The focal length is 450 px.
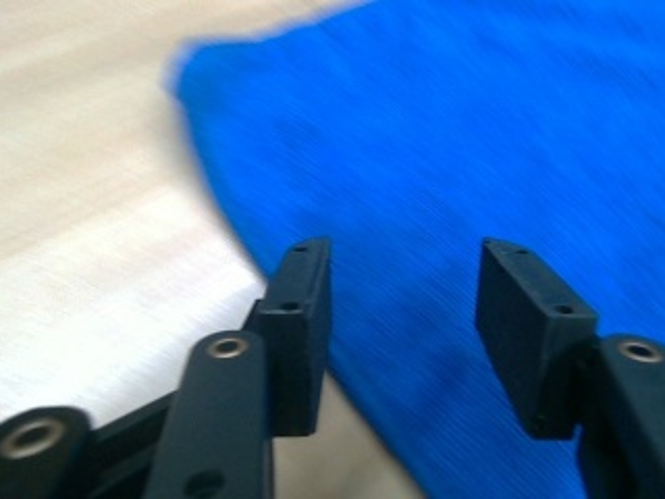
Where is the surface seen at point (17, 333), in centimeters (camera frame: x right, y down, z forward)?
(-7.5, 2.0, 11.2)

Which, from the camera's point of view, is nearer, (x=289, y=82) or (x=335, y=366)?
(x=335, y=366)

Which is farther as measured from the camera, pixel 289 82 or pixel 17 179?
pixel 289 82

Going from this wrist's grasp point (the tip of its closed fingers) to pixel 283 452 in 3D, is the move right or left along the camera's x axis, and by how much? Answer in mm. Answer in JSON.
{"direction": "left", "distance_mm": 28}

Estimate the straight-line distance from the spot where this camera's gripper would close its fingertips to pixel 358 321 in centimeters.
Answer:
1.5

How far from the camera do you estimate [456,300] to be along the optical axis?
0.112 metres

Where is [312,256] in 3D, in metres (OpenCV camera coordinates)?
(-0.004, 0.001, 0.090)

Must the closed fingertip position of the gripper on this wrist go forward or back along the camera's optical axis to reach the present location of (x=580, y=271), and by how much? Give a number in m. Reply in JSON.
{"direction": "forward", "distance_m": 0.022}

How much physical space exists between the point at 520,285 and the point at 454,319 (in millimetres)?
32

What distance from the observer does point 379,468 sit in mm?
106

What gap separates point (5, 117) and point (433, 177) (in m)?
0.133

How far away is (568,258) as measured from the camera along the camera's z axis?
136mm

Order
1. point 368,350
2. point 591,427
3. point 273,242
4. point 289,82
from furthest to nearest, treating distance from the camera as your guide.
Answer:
point 289,82
point 273,242
point 368,350
point 591,427

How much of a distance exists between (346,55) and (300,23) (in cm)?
2.3

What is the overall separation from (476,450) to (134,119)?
0.137m

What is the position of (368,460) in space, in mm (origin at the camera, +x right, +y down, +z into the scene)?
(9, 50, 107)

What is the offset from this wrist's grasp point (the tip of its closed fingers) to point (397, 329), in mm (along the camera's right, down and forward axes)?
(-2, 11, -9)

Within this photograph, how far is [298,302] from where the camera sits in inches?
2.92

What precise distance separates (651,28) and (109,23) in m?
0.234

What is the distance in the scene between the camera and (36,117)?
0.472 ft

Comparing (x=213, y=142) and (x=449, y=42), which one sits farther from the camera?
(x=449, y=42)

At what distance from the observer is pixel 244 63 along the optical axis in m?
0.160

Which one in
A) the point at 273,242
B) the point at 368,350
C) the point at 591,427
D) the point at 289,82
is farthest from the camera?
the point at 289,82

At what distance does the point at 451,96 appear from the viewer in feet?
0.540

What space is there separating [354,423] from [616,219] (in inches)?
4.30

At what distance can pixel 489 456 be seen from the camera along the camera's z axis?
0.090m

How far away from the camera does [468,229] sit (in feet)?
0.430
